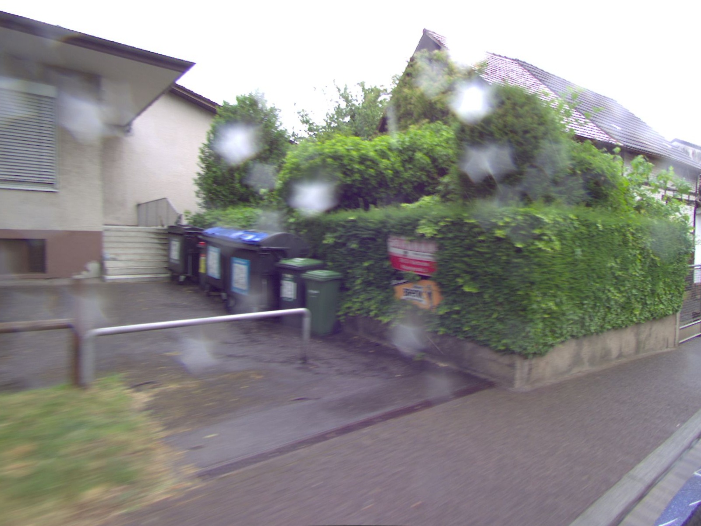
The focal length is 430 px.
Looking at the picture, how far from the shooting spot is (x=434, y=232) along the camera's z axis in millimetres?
5296

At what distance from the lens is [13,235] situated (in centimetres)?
987

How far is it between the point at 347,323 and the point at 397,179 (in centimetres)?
277

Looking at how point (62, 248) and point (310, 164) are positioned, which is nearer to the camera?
point (310, 164)

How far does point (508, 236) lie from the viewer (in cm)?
458

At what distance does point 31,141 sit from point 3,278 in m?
3.03

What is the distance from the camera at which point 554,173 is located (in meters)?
5.16

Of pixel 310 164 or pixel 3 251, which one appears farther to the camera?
pixel 3 251

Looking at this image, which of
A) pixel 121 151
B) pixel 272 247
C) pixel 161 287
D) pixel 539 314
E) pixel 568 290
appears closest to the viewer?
pixel 539 314

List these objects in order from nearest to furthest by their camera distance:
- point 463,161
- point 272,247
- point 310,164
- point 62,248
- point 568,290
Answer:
point 568,290 < point 463,161 < point 272,247 < point 310,164 < point 62,248

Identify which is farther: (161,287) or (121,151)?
(121,151)

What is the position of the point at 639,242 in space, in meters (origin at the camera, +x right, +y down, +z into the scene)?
(4.02, -0.28, 5.98)

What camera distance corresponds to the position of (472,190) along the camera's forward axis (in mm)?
5203

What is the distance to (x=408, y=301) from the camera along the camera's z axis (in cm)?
604

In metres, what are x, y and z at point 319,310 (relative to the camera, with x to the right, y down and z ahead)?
(-0.46, 0.69, 6.60)

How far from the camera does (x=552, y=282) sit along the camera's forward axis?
15.3ft

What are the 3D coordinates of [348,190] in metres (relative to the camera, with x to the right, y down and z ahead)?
(-0.02, -1.26, 7.79)

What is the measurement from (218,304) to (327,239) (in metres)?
2.62

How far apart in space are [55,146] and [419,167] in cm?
857

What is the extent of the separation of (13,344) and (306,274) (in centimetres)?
365

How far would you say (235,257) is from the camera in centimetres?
766

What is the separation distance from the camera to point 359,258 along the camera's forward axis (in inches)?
262

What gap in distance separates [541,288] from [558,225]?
693mm
